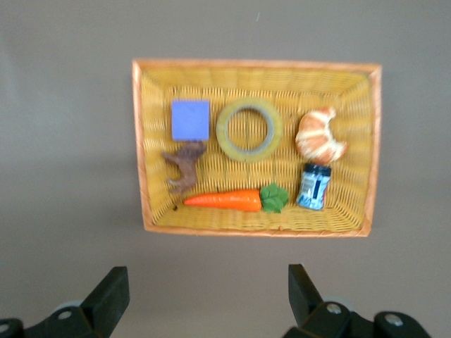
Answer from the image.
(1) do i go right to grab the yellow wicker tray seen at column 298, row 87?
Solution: Yes
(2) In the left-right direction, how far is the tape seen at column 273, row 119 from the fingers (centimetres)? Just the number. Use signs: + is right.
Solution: +9.2
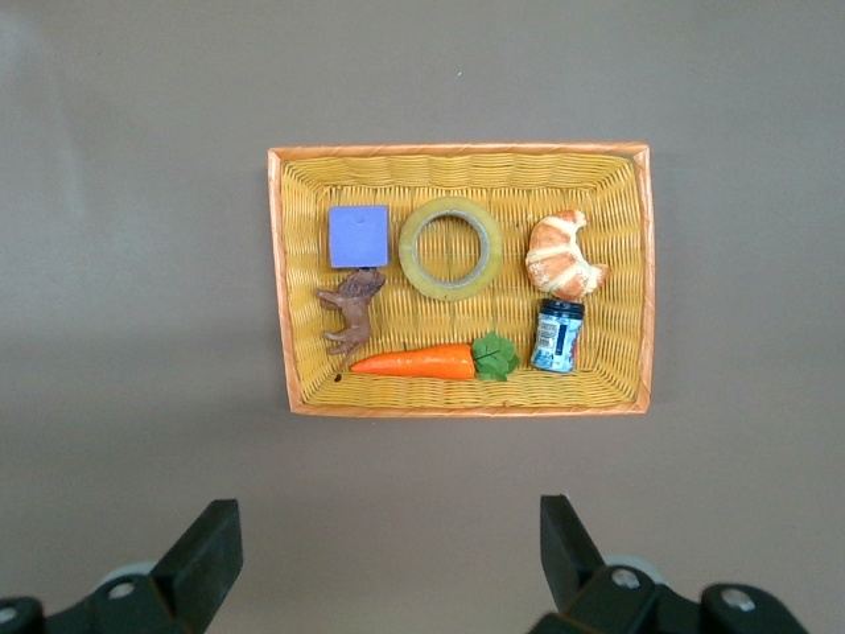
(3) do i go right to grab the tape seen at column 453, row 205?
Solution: Yes
